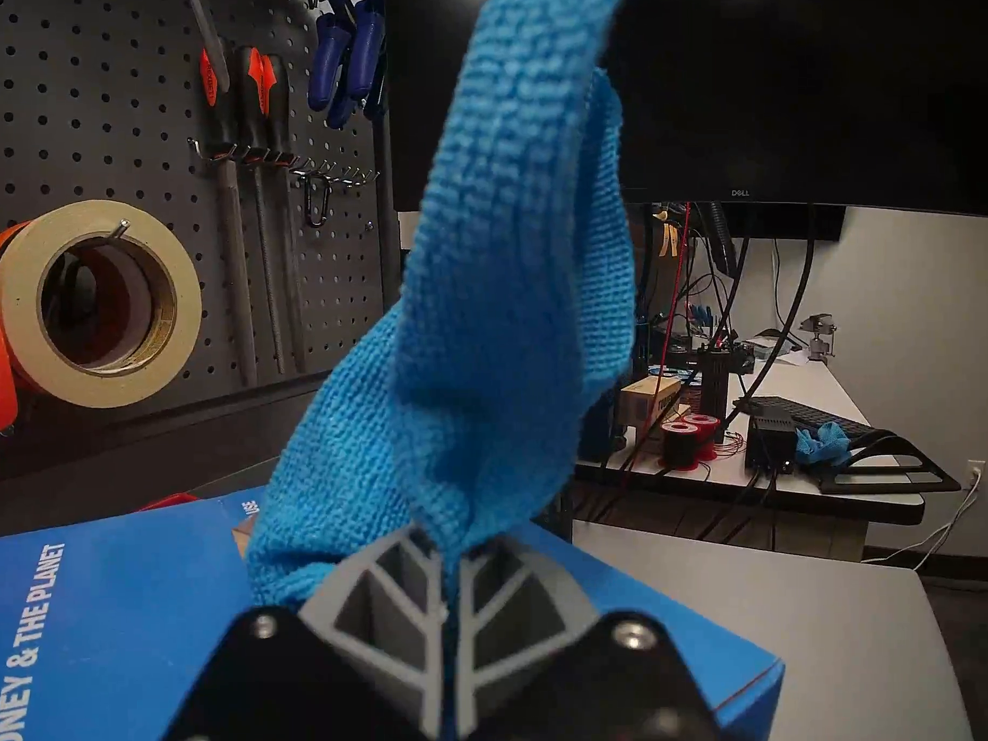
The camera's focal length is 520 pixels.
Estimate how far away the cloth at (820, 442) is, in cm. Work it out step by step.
Real size ≈ 7.7 cm
Edges: (796, 445), (849, 439)
Size in the image = √((849 − 796)² + (445 − 439)²) = 53 px
Distance from the camera = focal length × real size ÷ size in the image = 520 × 7.7 ÷ 53 = 75.5 cm
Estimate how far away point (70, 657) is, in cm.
10.9
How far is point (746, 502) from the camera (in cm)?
73.8
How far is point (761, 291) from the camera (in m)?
1.950
